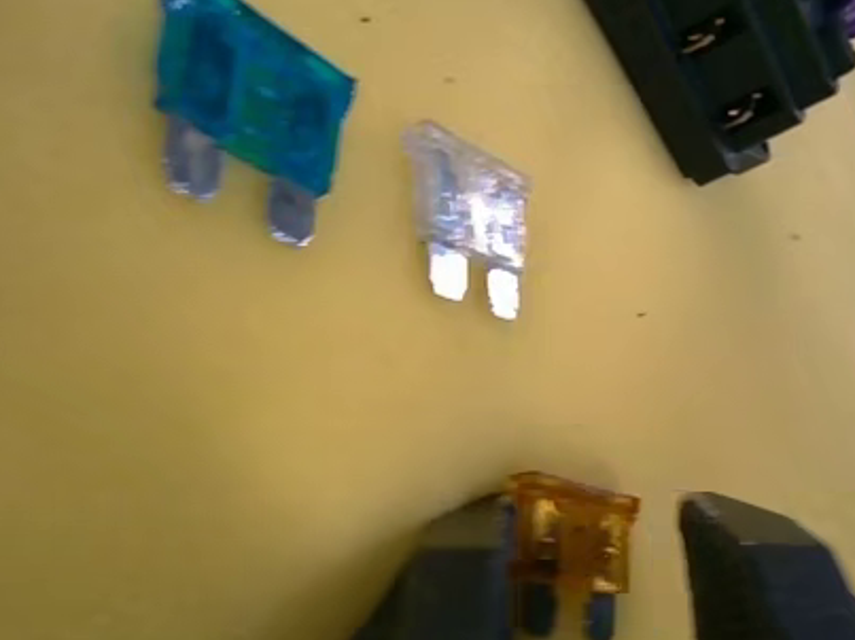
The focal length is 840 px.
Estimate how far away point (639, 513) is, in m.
0.117
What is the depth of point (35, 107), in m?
0.065
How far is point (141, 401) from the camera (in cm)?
6.7
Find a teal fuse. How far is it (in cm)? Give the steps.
Pixel: (247, 92)
Edges: (157, 64), (335, 149)
Apparent span = √((335 − 157)² + (149 − 64)²) = 197 px
Real span ≈ 1.8 cm
Depth = focal length × real span ÷ apparent span = 840 × 1.8 ÷ 197 = 7.7 cm
